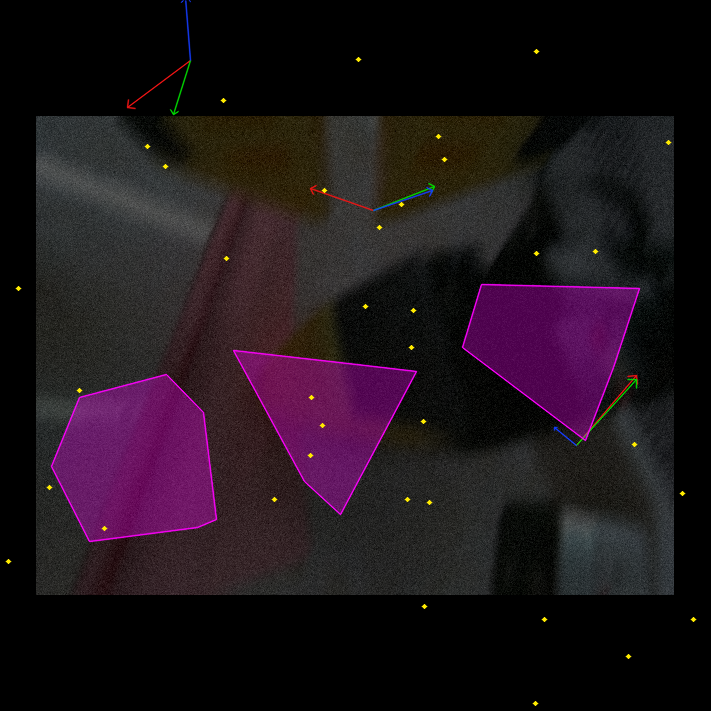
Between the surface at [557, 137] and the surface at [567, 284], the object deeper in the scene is the surface at [567, 284].
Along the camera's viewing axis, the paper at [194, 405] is 5 inches out.
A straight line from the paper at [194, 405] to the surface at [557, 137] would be 4 inches long.
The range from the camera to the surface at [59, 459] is 4 inches.
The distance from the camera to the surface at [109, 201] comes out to 4 inches.
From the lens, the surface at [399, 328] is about 4 inches away.
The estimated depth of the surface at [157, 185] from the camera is 5 inches.
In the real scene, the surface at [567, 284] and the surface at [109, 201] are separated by 5 inches, point to point.
